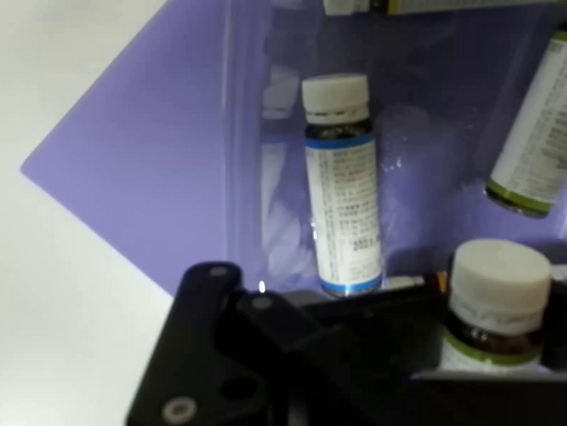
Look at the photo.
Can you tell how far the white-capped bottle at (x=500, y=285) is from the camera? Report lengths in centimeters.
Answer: 12.3 cm
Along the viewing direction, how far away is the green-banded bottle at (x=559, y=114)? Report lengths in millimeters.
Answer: 161 mm
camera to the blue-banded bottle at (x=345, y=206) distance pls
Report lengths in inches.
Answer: 7.1 in
